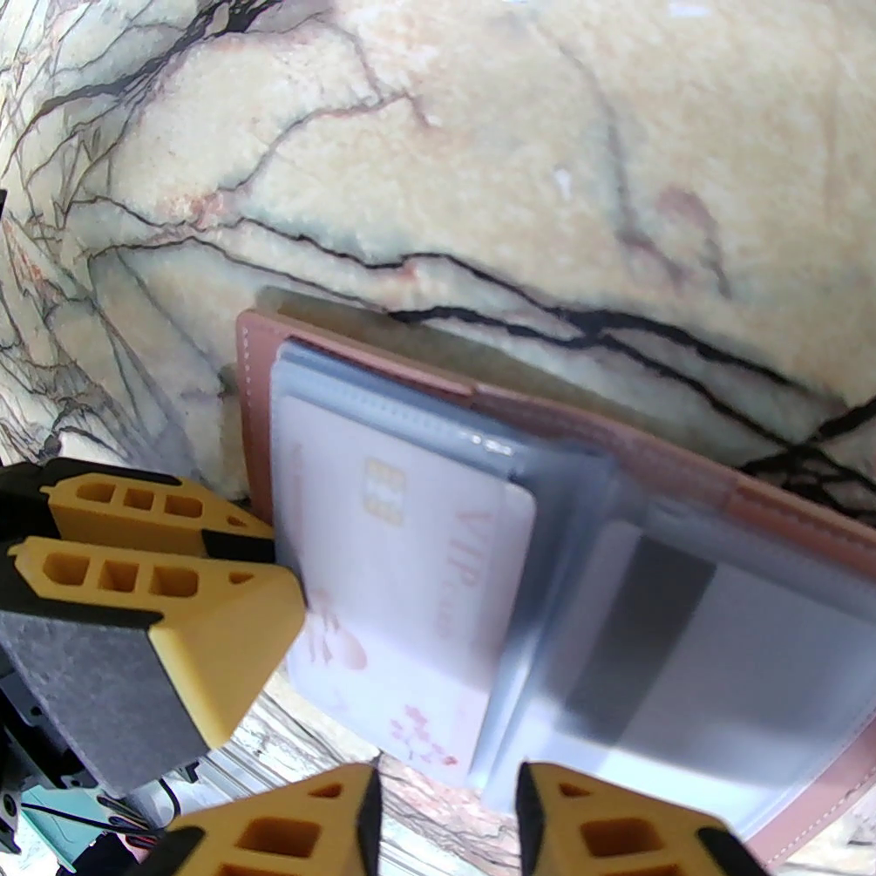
the pale card at (404, 568) left-right relation to gripper	left
gripper-frame vertical shift to the pale card at (404, 568)	0.017 m up
